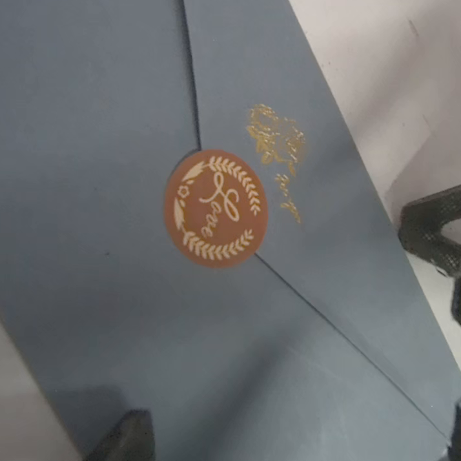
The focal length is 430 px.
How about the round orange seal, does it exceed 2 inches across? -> nope
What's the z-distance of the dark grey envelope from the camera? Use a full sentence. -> The range from the camera to the dark grey envelope is 4.1 inches.
